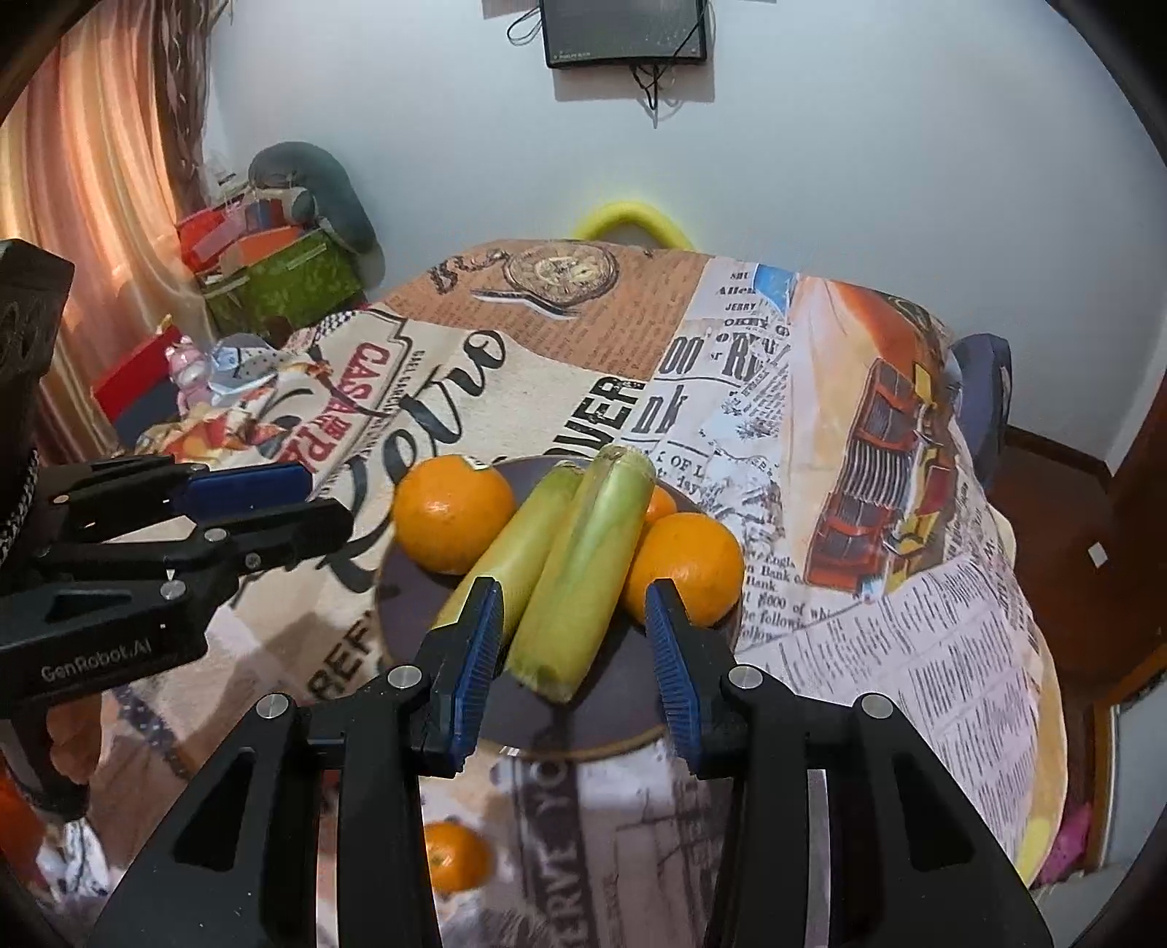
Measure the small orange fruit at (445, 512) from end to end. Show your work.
Physical size ≈ 6.3 cm
Opposite edges: (410, 558), (483, 465)
Apparent size = √((483 - 410)² + (558 - 465)²) = 118 px
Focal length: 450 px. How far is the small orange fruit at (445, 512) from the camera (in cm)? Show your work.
Distance from the camera = focal length · physical size / apparent size = 450 · 6.3 / 118 = 24.0 cm
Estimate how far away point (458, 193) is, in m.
1.149
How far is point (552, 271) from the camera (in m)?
0.483
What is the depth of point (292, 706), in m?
0.063
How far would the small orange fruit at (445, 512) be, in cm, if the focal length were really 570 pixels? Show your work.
Distance from the camera = focal length · physical size / apparent size = 570 · 6.3 / 118 = 30.4 cm
